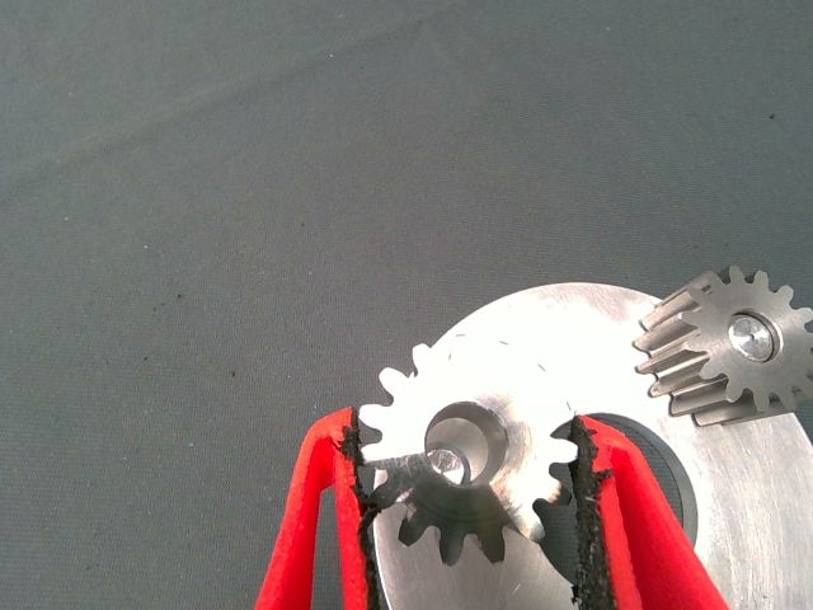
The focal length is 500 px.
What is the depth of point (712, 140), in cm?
19.8
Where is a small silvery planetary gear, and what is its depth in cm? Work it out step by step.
Position in the image: (727, 343)
Edges: (719, 277), (732, 423)
Span in the image = √((732 - 719)² + (423 - 277)²) = 147 px
True span ≈ 3.9 cm
Distance from the camera = focal length × true span / span in the image = 500 × 3.9 / 147 = 13.3 cm
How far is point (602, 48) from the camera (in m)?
0.211
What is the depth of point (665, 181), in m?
0.188
